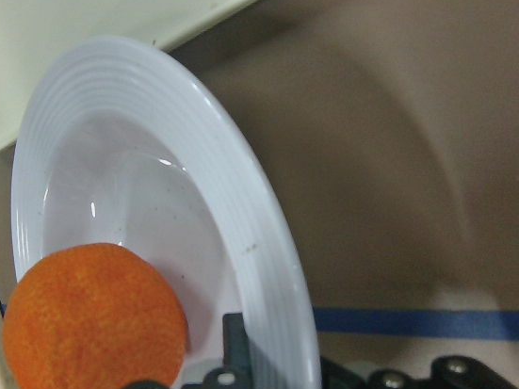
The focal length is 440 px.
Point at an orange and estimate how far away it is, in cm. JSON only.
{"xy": [95, 322], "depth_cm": 16.1}
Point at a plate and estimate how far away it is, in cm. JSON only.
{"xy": [133, 159], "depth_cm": 19.6}
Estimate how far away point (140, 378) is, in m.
0.16
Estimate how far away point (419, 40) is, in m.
0.13
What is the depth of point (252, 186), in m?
0.12
